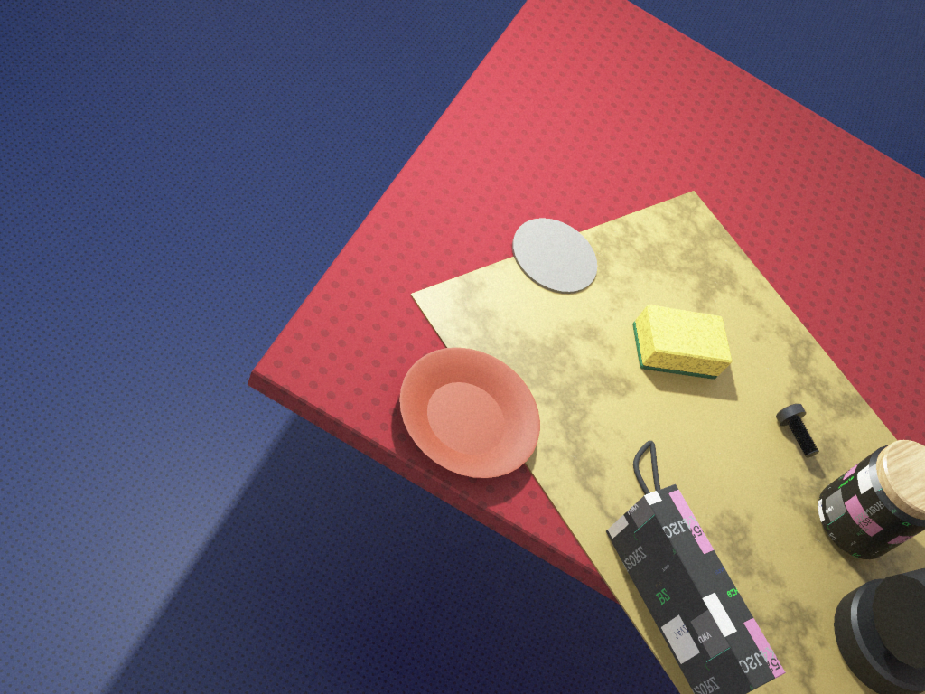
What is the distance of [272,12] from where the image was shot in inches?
85.14

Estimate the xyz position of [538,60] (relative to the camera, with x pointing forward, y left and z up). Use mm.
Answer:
(1381, -97, 364)

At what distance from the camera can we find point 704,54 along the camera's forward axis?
1510mm

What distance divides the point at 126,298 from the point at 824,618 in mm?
1141

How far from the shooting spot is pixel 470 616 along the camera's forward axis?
160.2cm

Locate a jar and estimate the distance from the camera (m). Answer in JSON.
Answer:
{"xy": [877, 501], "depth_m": 1.045}

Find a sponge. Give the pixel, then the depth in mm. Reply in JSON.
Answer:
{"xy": [681, 342], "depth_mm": 1141}

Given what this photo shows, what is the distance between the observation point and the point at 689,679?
967 mm

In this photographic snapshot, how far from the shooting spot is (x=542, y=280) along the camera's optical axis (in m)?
1.170

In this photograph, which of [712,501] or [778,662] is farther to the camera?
[712,501]

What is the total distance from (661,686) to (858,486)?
696mm

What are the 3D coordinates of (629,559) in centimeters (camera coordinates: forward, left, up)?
(100.5, -15.5, -19.7)

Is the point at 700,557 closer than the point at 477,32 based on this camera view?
Yes

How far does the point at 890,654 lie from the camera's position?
101.7cm

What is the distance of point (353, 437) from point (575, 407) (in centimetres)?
23.4

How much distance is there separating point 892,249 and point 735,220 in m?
0.237

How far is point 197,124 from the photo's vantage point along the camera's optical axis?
194.0 cm

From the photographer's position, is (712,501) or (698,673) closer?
(698,673)

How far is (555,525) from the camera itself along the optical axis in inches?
40.01
